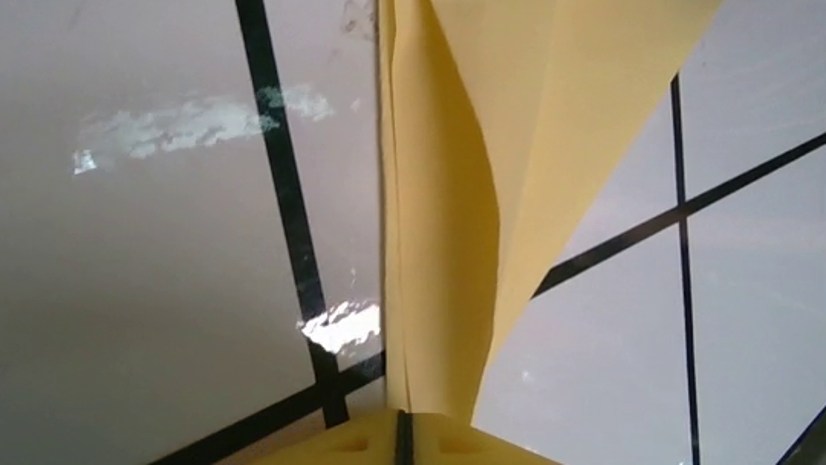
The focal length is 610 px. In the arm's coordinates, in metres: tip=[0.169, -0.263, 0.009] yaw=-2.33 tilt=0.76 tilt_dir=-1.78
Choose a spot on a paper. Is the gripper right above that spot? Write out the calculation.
Paper: at (537, 29)
Spot straight below the gripper: (393, 434)
Error right in the image ≈ 0.031 m
Error up in the image ≈ 0.066 m
Image right, in the arm's axes = (cos(yaw), sin(yaw)) = (cos(-2.33), sin(-2.33)) = (-0.688, -0.725)
Image up, in the arm's axes = (-sin(yaw), cos(yaw)) = (0.725, -0.688)
Move = error right * image right + error up * image up = 0.031 * (-0.688, -0.725) + 0.066 * (0.725, -0.688) = (0.027, -0.068) m
Goal = tip + move = (0.169, -0.263) + (0.027, -0.068) = (0.196, -0.331) m
Distance to move = sqrt(0.027^2 + (-0.068)^2) = 0.073 m
Lined up (within 0.02 m)? 0.073 >= 0.02, so no
